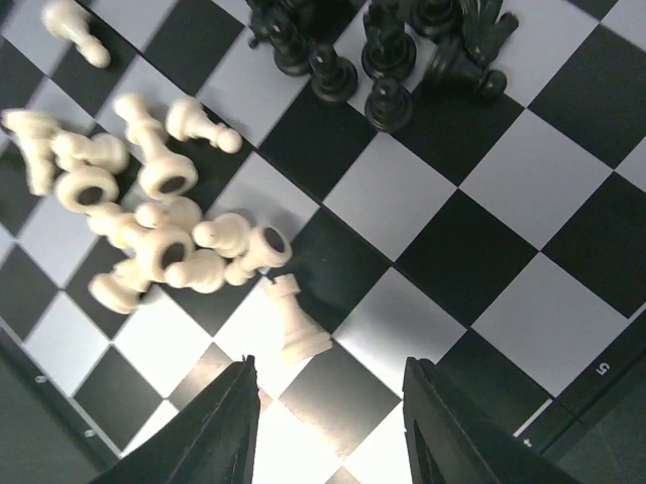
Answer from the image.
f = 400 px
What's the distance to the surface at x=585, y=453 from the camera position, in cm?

13.1 centimetres.

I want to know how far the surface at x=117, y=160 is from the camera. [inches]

5.9 inches.

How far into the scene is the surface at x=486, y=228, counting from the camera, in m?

0.124 metres.

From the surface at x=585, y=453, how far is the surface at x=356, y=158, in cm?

12.5 centimetres.

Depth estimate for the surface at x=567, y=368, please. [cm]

11.9 centimetres.

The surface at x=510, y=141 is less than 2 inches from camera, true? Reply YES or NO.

NO.

